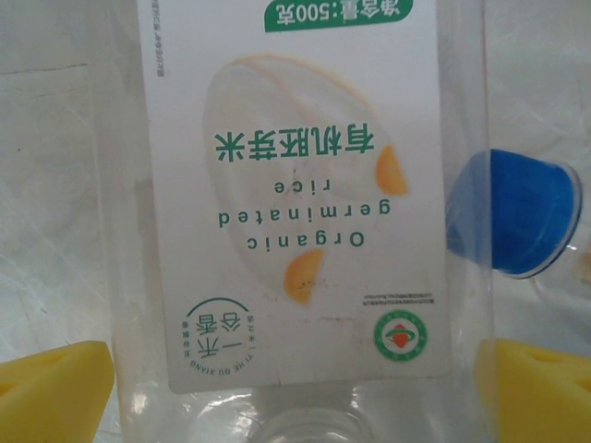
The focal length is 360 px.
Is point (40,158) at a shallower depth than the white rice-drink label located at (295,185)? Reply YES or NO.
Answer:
NO
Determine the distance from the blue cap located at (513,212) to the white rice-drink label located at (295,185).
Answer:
around 0.052 metres
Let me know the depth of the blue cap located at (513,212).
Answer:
around 0.084 metres
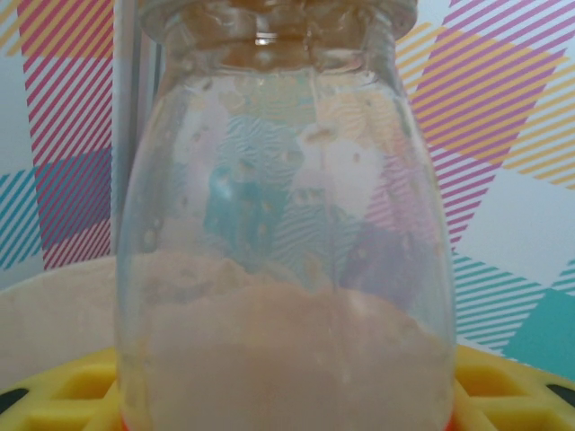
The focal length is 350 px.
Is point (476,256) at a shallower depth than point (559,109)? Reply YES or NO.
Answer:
NO
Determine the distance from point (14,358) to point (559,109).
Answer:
around 0.431 metres
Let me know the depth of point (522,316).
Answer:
around 0.333 metres
